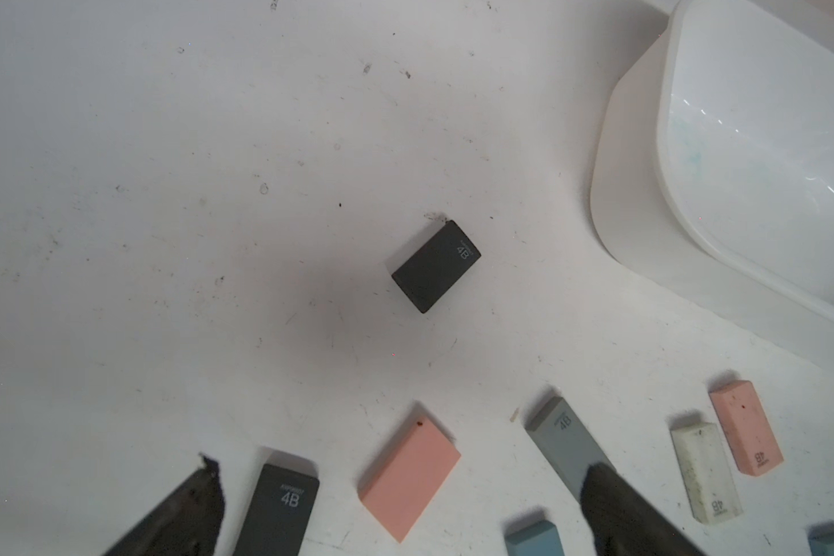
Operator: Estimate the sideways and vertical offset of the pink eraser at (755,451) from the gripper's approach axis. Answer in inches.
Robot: 8.1 in to the right, 4.0 in down
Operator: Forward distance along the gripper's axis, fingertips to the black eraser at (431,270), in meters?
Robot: 0.114 m
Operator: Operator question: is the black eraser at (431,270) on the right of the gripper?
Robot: Yep
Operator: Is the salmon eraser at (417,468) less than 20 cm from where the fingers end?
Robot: Yep
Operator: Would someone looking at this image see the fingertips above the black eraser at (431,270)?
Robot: Nope
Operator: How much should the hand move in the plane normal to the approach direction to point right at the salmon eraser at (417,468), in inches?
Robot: 0.4 in to the right, 2.7 in down
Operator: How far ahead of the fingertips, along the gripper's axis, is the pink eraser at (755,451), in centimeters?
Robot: 8.8 cm
